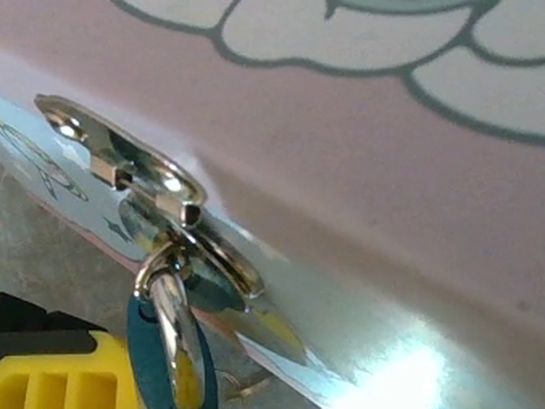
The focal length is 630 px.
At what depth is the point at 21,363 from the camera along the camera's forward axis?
148 millimetres

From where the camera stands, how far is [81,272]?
0.31 meters

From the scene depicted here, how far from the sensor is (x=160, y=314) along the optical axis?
90 millimetres

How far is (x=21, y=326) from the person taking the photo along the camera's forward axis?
193mm

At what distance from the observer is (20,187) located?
32.7 cm
